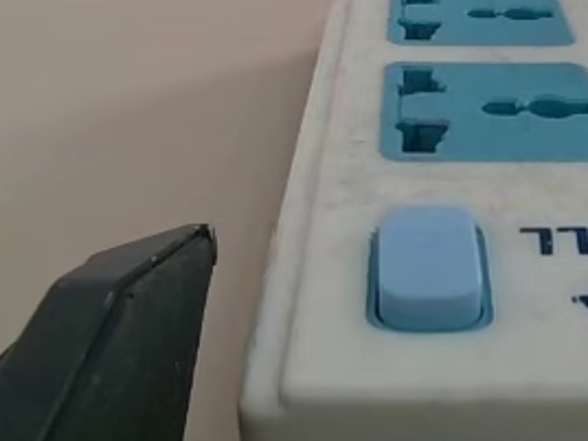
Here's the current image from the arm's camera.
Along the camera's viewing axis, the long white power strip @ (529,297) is nine centimetres out.
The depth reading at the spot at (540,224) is ten centimetres.
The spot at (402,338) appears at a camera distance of nine centimetres.
